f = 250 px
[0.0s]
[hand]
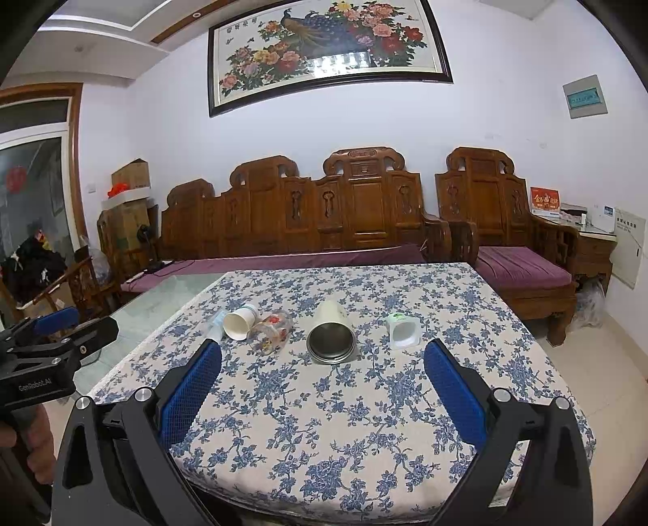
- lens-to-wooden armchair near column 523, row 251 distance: 1.14m.
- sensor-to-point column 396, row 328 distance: 0.46m.
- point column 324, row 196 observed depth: 1.56m.
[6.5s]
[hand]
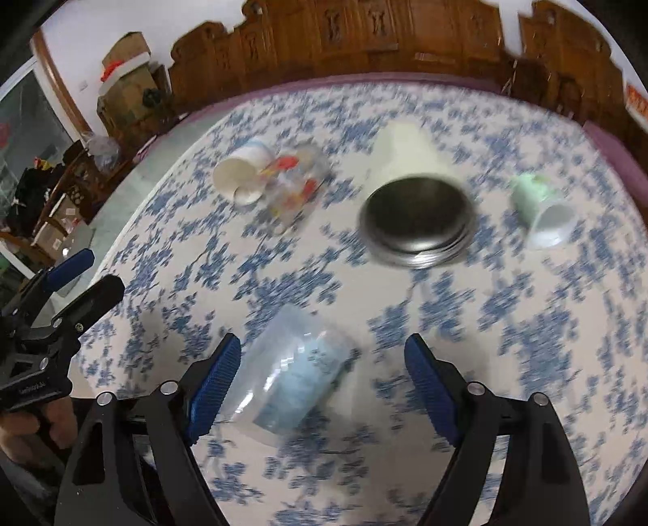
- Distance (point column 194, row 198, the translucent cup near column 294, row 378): 0.34m.
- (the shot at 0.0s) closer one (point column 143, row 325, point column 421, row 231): Point column 143, row 325.
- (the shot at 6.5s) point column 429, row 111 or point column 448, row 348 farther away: Point column 429, row 111.
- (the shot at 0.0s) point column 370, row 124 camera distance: 1.39m.
